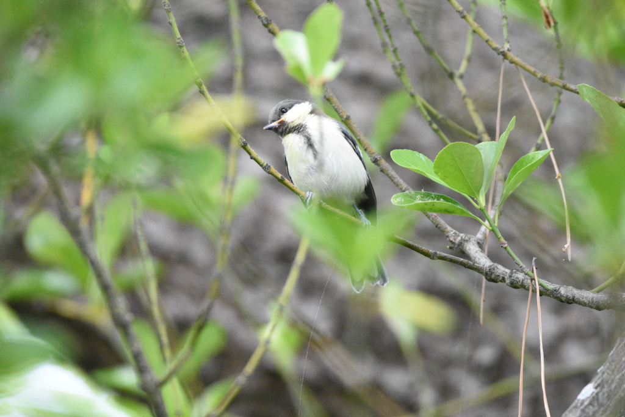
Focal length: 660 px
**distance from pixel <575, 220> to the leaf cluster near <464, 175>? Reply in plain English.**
I get 7.1cm.

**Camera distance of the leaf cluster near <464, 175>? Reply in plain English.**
38.6cm.

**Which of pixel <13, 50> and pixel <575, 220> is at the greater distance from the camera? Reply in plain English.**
That would be pixel <575, 220>.

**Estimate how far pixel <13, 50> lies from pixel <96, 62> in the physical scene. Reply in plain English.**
Around 3.0cm, point to point.

